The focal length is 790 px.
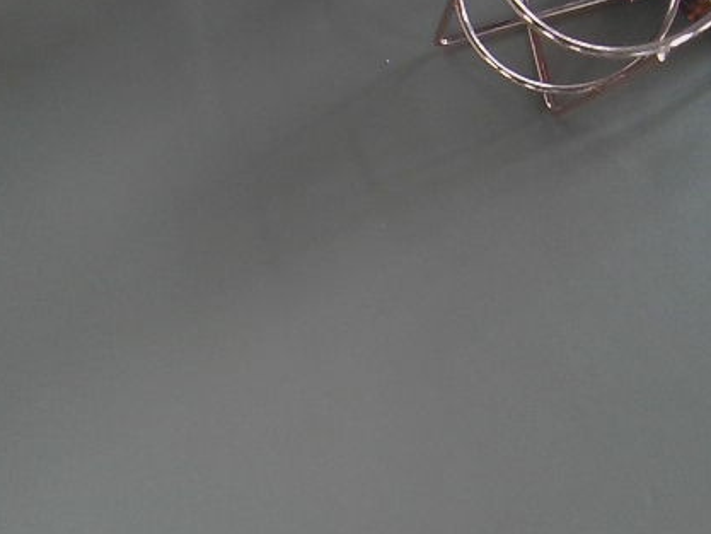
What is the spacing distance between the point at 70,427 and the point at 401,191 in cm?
19.1

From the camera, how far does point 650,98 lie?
14.73 inches

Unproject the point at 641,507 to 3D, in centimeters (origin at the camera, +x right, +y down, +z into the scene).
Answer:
(13.5, 11.3, 37.6)

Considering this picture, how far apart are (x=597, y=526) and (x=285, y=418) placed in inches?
6.13

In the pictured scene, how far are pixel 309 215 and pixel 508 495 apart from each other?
0.530 feet

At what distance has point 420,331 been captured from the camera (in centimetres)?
37.1

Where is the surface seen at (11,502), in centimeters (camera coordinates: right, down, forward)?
(-16.5, 11.2, 36.5)

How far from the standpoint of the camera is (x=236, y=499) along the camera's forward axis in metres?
0.369

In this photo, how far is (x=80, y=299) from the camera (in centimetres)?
36.5

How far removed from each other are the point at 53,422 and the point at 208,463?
0.076m

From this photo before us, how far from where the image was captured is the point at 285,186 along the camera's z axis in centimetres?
36.8

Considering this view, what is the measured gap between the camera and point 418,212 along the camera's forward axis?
37.0 centimetres

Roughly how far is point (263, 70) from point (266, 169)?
0.147ft

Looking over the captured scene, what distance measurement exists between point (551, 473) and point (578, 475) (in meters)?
0.013

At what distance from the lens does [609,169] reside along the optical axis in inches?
14.70

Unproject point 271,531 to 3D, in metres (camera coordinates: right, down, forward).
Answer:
(-0.040, 0.126, 0.370)

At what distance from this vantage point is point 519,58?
0.371 metres

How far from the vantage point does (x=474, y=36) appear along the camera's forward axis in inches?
14.42
